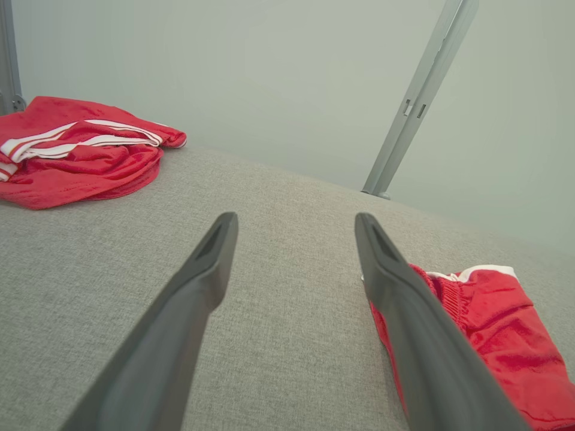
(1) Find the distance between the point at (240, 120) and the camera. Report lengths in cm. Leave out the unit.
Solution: 76.1
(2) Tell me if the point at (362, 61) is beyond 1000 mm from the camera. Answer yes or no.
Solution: no
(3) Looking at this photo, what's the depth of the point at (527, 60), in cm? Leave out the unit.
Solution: 64.8
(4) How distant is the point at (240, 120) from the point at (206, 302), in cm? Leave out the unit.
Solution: 74.3
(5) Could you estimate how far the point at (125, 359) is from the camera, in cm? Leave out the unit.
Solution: 5.8
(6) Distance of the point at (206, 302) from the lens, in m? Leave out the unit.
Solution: 0.079
